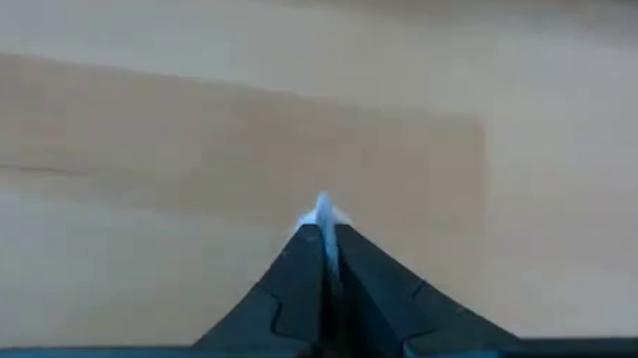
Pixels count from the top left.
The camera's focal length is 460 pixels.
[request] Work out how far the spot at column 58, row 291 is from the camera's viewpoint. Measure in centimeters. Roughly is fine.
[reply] The spot at column 58, row 291 sits about 14 centimeters away.
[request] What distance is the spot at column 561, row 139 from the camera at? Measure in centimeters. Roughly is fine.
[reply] I'd say 16 centimeters.
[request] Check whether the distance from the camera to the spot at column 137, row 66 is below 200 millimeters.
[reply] Yes
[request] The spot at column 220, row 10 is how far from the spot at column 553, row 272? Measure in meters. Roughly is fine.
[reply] Straight line: 0.14 meters.
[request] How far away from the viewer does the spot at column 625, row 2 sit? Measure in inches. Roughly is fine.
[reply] Close to 7 inches.
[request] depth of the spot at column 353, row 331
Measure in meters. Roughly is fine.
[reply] Roughly 0.08 meters.
